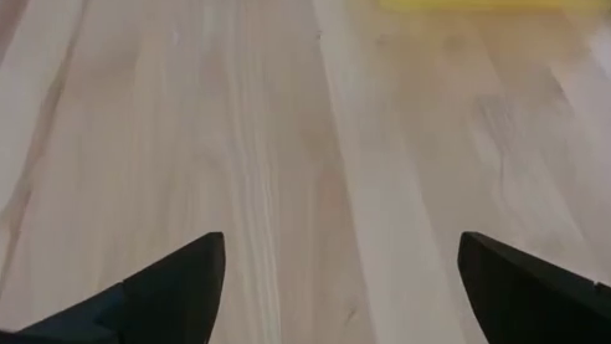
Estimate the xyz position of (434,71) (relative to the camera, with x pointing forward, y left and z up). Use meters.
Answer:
(0.318, -0.101, 0.079)

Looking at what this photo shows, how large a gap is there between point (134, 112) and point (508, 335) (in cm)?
25.5

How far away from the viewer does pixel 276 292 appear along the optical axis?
21.1 centimetres

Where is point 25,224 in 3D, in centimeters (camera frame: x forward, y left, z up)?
(22.0, 15.6, -2.9)

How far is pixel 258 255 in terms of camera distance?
0.22m

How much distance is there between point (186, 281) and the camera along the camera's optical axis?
0.260ft

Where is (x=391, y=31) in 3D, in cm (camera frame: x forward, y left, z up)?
(34.1, -7.3, 11.8)

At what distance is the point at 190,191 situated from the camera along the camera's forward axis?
240 mm

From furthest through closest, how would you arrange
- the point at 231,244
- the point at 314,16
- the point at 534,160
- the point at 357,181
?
the point at 314,16 → the point at 534,160 → the point at 357,181 → the point at 231,244

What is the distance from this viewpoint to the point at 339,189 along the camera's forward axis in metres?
0.25

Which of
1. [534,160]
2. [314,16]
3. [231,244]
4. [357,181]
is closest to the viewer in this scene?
[231,244]

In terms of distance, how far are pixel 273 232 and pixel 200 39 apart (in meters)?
0.18

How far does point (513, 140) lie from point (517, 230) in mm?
72

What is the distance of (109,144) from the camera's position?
0.25m

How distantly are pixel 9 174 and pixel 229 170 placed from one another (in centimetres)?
13.0

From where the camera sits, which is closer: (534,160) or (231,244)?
(231,244)

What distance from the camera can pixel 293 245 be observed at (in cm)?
22.7

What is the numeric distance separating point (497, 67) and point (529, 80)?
2.6 cm

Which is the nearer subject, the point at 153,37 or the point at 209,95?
the point at 209,95

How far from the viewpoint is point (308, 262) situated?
22.2cm

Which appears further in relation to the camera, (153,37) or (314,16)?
(314,16)

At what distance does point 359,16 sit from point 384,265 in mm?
224

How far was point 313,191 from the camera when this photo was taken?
24.7 centimetres
